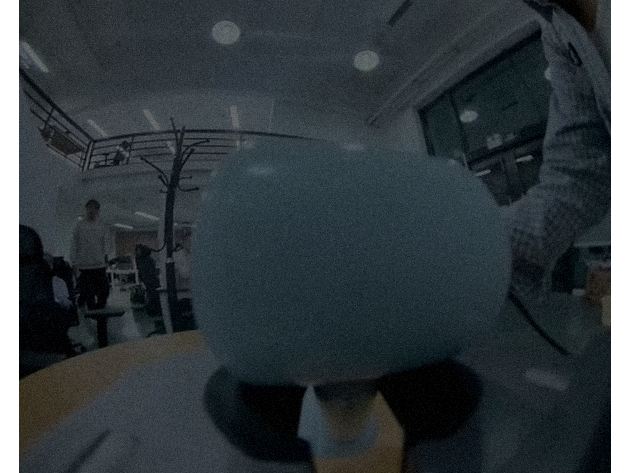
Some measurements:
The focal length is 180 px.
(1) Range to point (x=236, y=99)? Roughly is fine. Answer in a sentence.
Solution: Measured from the camera, point (x=236, y=99) is 12 ft away.
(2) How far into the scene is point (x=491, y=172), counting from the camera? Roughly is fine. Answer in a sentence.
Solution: The range from the camera to point (x=491, y=172) is 8 ft.
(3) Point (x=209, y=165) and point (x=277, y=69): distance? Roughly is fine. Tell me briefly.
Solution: Straight-line distance, point (x=209, y=165) to point (x=277, y=69): 9 ft.
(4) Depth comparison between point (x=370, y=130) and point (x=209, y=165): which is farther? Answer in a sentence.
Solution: Comparing how far point (x=370, y=130) and point (x=209, y=165) are from the camera, the farther is point (x=370, y=130).
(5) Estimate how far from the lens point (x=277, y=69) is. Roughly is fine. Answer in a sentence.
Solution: The distance from the camera to point (x=277, y=69) is 10 ft.
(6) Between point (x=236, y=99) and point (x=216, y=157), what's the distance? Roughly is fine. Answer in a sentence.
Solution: The Euclidean distance from point (x=236, y=99) to point (x=216, y=157) measures 6 ft.
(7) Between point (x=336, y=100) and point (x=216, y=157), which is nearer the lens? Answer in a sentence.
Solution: The nearer to the camera, of point (x=216, y=157) and point (x=336, y=100), is point (x=216, y=157).
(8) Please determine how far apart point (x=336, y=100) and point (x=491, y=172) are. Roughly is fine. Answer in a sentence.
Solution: The direct distance between point (x=336, y=100) and point (x=491, y=172) works out to 13 ft.
